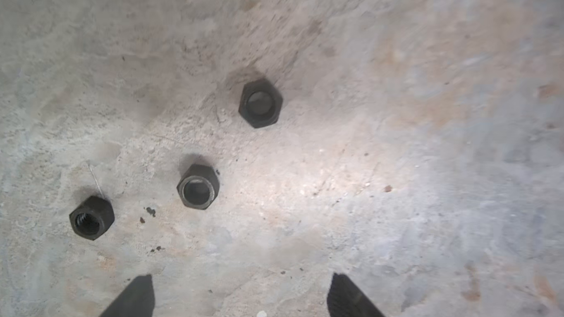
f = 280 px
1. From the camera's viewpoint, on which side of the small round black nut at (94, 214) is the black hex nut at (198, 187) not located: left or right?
Left.
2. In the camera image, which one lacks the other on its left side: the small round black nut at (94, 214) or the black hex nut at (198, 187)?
The small round black nut.
